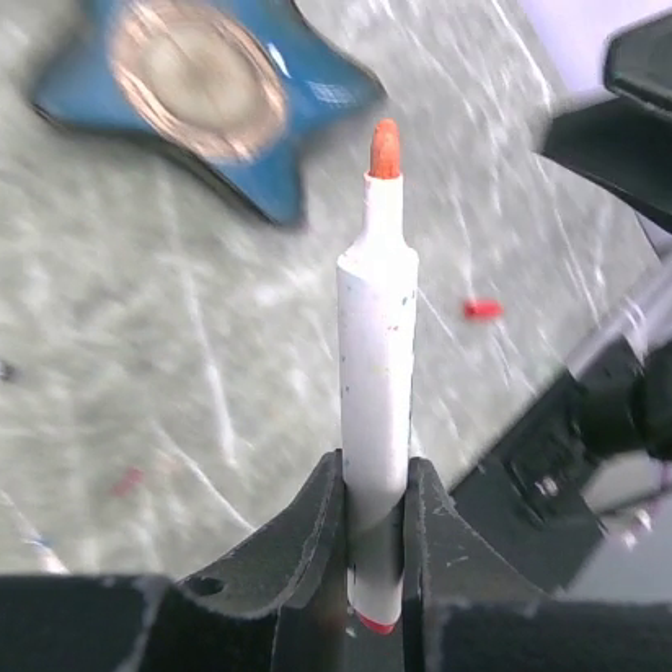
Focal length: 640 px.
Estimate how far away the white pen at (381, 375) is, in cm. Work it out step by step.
Actual size ≈ 1.2 cm
Endpoints: (339, 373), (411, 377)
Apparent size = √((411 - 339)² + (377 - 373)²) = 72 px
Distance = focal length × actual size / apparent size = 640 × 1.2 / 72 = 10.7 cm
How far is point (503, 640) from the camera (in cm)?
3.3
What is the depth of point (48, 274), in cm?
32.1
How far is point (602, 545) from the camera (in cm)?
52.1
